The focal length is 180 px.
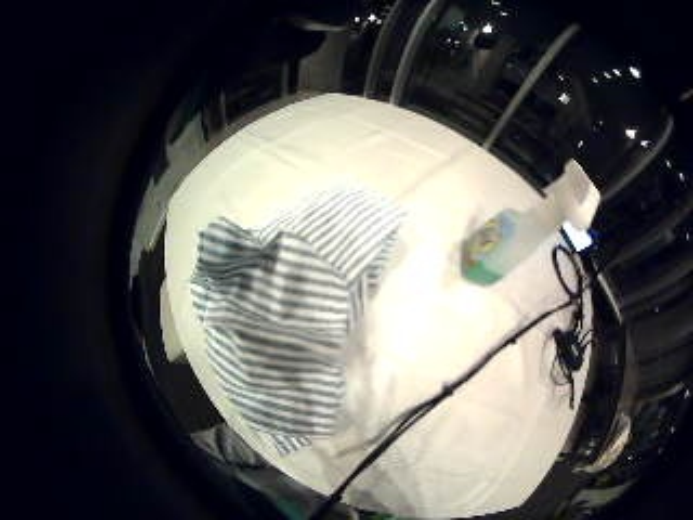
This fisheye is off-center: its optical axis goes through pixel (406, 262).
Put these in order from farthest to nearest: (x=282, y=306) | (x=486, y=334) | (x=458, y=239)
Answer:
(x=458, y=239)
(x=486, y=334)
(x=282, y=306)

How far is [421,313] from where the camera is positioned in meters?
0.223

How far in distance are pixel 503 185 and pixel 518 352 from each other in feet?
1.314

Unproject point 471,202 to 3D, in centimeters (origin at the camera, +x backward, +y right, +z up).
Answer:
(-33.4, 13.2, 12.1)

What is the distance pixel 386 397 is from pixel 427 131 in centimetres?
64.2

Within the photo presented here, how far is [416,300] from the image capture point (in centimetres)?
23.1

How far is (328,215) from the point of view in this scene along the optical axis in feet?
0.662

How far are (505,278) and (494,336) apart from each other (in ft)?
0.345

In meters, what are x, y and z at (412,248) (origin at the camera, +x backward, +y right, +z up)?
(-0.263, 0.009, 0.021)

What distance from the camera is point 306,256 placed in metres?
0.148

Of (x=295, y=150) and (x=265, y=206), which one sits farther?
(x=295, y=150)

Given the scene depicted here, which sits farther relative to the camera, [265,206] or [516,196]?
[516,196]

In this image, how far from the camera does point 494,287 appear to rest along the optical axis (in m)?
0.265

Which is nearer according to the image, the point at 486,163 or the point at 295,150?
the point at 295,150

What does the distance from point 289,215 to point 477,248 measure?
257mm

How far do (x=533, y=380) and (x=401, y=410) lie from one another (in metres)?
0.232

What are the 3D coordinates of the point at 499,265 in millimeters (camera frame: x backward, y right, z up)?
(-210, 120, -4)

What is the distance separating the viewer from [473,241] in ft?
0.806

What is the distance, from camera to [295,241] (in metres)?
0.142

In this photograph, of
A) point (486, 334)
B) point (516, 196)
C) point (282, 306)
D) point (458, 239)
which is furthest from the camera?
point (516, 196)

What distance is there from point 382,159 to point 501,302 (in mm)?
356

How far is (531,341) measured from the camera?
0.241m

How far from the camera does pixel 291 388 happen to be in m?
0.110
